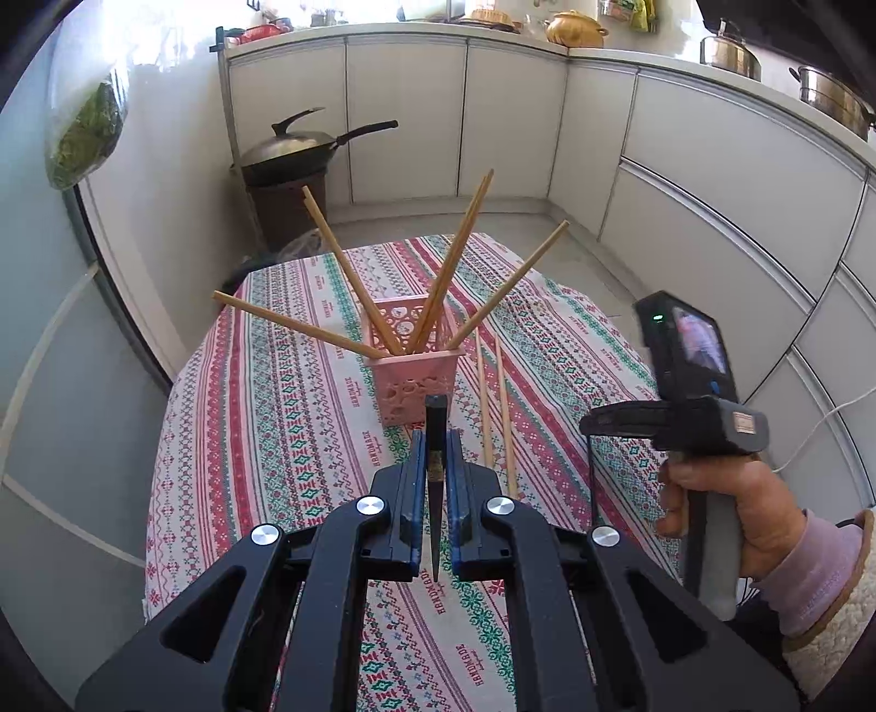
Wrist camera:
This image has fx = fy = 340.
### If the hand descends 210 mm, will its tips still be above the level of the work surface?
No

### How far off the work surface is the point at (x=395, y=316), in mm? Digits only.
82

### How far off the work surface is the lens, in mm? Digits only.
283

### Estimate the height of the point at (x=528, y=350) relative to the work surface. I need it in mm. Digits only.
0

